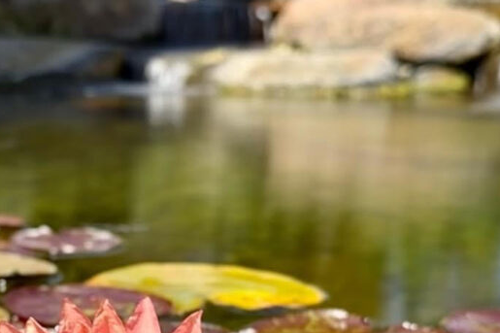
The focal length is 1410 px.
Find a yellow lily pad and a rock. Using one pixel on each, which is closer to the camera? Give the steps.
Yellow lily pad: at (213, 285), depth ≈ 94.2 cm
Rock: at (305, 71), depth ≈ 356.3 cm
Compare the depths: 94.2 < 356.3
Closer: yellow lily pad
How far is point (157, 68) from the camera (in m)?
3.904
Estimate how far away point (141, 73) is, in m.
3.972
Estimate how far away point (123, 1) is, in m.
4.427
